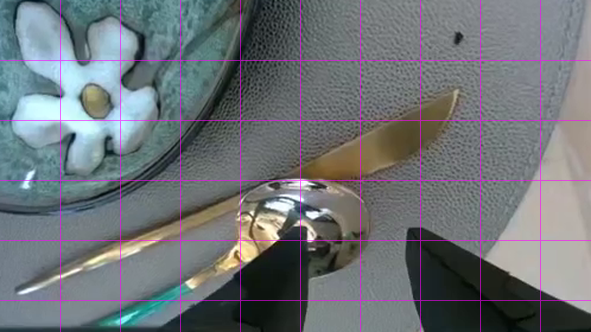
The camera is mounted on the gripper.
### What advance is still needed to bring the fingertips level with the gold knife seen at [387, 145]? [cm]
4.1 cm.

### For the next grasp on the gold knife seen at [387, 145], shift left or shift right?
Right.

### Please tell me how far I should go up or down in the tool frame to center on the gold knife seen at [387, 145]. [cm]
1.8 cm up.

